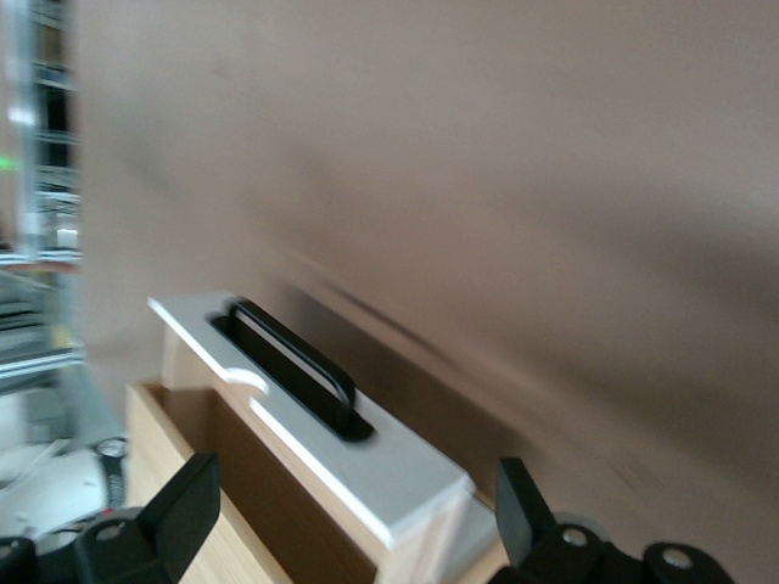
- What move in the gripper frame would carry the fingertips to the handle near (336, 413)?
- 2.7 cm left, 4.5 cm down, 16.9 cm forward
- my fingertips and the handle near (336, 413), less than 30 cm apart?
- Yes
